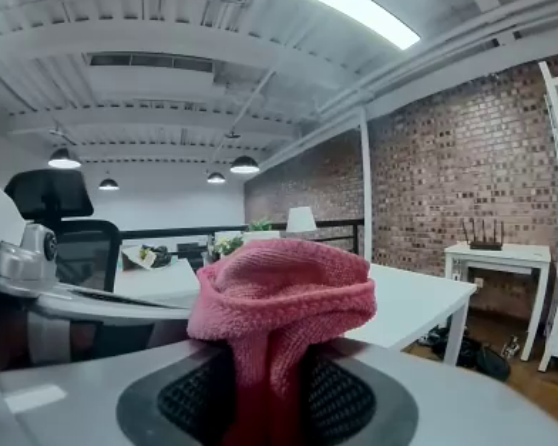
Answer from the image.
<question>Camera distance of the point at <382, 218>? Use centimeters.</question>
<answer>The camera is 270.3 cm from the point at <382, 218>.</answer>
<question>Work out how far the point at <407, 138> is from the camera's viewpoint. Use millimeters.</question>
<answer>Depth: 2278 mm.</answer>
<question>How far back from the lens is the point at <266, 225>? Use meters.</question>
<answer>Around 1.217 m.</answer>
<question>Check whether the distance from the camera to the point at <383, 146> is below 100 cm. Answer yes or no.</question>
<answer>No</answer>
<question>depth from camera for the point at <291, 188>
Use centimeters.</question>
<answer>Looks like 475.6 cm.</answer>
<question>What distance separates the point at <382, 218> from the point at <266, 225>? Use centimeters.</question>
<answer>Just about 206.6 cm.</answer>
